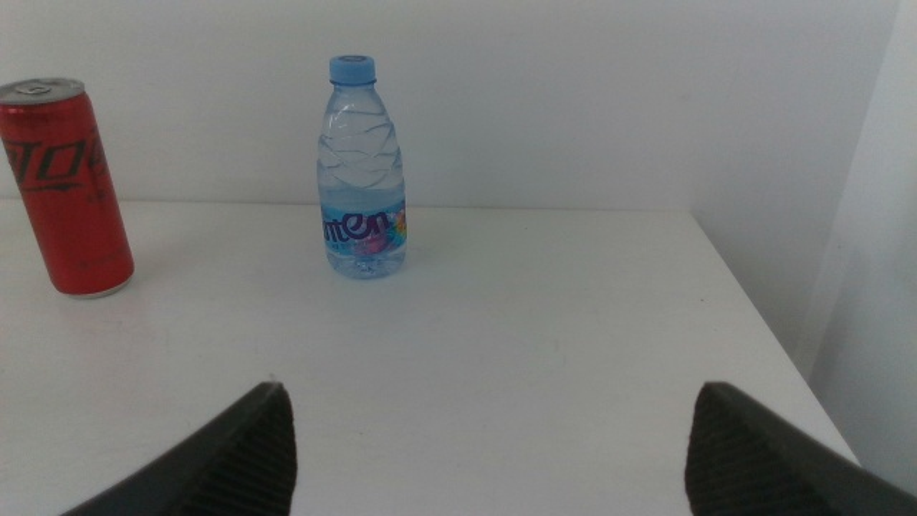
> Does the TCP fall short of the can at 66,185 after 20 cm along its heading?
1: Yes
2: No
1
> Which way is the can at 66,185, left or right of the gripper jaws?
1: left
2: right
1
